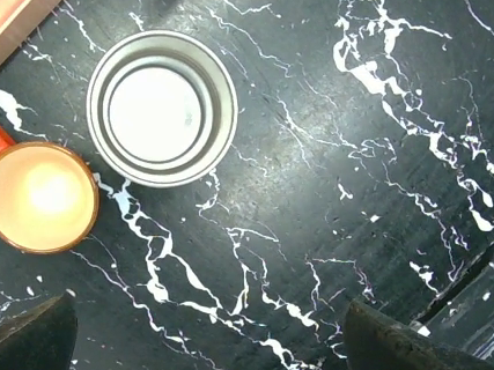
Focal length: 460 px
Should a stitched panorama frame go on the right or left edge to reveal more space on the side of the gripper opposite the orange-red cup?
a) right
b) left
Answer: a)
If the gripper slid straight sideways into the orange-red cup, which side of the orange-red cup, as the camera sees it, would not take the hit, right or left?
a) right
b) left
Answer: b)
